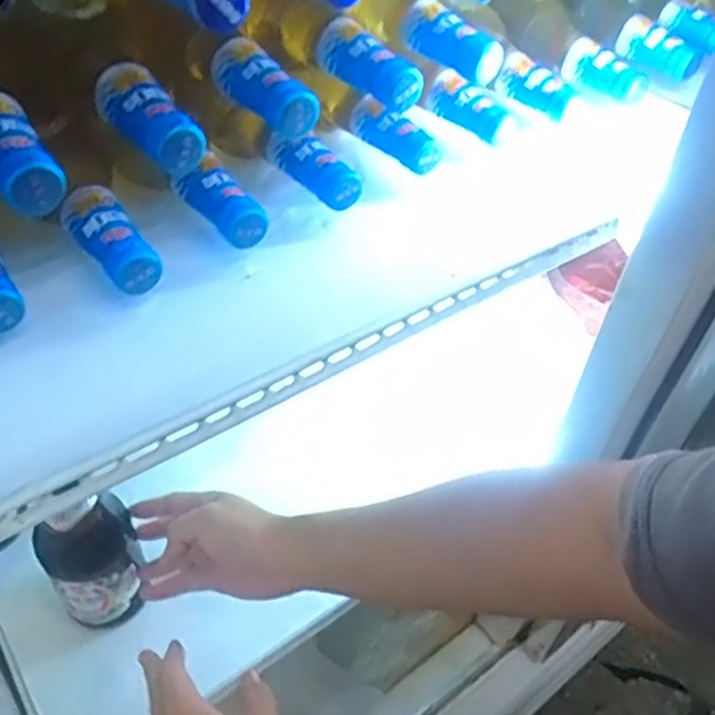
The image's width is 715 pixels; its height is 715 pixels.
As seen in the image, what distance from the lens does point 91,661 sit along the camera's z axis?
24.33 inches

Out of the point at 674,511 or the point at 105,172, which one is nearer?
the point at 674,511

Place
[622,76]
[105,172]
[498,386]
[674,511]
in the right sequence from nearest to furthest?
1. [674,511]
2. [105,172]
3. [622,76]
4. [498,386]

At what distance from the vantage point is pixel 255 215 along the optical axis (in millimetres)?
419

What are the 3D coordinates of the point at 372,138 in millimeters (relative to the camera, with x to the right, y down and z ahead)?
(11, -159, 509)

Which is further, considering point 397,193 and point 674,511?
point 397,193

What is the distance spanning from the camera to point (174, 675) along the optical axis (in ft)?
1.456

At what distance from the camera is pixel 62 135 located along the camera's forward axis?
43.6cm

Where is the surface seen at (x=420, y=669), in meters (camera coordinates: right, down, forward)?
(0.090, 0.447, 1.008)

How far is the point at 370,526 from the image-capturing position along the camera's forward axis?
18.16 inches

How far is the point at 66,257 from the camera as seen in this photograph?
0.449 metres

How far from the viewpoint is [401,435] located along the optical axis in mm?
986

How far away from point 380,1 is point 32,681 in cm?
60.2

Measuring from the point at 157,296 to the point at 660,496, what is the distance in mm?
300

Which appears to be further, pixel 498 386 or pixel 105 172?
pixel 498 386

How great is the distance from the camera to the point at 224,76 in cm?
41.5

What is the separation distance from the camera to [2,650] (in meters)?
0.614

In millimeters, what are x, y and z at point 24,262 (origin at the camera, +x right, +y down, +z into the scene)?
(-211, -60, 445)

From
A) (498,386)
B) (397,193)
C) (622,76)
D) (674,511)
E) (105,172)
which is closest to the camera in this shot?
(674,511)

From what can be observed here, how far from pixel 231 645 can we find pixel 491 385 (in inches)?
19.23

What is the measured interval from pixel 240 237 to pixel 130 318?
0.081 meters

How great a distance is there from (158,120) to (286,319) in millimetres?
142

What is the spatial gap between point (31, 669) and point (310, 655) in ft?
1.146
